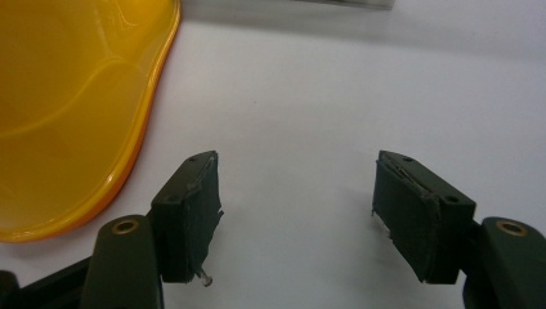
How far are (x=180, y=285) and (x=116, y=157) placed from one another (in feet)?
0.24

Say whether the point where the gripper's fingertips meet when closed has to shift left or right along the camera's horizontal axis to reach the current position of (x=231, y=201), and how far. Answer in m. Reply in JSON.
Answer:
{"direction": "left", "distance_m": 0.027}

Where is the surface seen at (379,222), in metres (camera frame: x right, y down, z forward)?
(0.043, 0.028, 0.113)

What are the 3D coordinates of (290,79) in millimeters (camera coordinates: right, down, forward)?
(10, -43, 161)

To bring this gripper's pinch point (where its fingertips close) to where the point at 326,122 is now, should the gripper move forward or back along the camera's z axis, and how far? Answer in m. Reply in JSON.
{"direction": "forward", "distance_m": 0.029}

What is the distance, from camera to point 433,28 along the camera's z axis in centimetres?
17.4

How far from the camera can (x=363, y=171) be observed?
0.411ft

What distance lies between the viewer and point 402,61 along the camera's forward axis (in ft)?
0.53

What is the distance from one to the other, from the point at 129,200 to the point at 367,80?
13.6 cm

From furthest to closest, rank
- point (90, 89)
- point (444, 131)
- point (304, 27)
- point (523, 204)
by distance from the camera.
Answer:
point (304, 27), point (90, 89), point (444, 131), point (523, 204)

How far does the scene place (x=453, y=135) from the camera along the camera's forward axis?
13.2cm

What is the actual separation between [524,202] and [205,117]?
149mm

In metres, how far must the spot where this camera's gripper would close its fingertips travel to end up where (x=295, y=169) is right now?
0.02

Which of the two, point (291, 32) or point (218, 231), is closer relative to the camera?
point (218, 231)

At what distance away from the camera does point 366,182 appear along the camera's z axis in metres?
0.12

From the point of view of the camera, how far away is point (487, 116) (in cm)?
13.6

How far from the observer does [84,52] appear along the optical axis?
17.1 centimetres

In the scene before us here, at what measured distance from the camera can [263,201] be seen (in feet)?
0.40

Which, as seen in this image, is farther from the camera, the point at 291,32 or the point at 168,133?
the point at 291,32

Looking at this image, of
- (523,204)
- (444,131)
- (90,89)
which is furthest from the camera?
(90,89)

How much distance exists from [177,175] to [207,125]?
72 mm

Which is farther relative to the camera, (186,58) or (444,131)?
(186,58)

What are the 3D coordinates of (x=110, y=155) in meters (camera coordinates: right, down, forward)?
(-0.083, 0.000, 0.142)

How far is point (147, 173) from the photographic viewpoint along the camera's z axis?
13.5cm

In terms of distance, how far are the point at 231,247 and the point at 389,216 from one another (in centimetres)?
6.2

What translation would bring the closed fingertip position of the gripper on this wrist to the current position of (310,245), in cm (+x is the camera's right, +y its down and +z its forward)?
(0.6, 2.9, -0.2)

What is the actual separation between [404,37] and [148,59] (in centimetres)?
16.0
